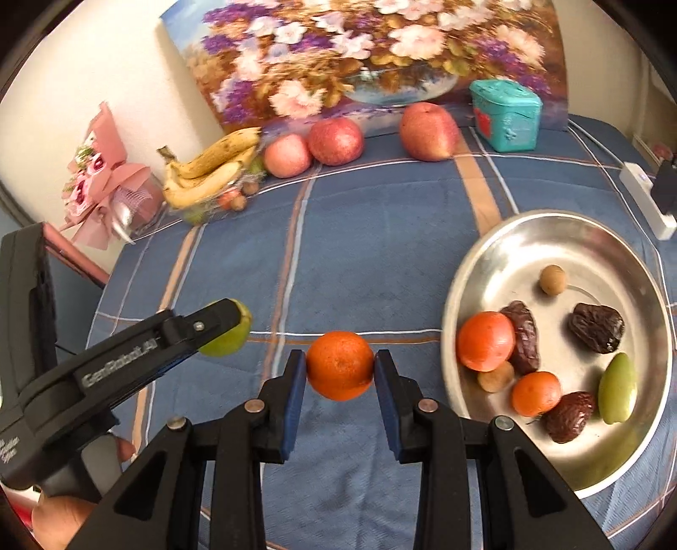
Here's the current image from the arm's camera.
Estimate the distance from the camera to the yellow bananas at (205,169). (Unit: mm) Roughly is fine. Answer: 354 mm
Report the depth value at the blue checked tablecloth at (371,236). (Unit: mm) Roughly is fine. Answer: 258 mm
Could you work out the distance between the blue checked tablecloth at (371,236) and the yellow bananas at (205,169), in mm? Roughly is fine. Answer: 306 mm
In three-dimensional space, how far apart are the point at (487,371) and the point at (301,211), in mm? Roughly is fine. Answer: 267 mm
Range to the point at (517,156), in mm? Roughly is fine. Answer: 241 mm
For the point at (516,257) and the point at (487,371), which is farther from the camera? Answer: the point at (516,257)
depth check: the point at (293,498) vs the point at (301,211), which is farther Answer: the point at (301,211)
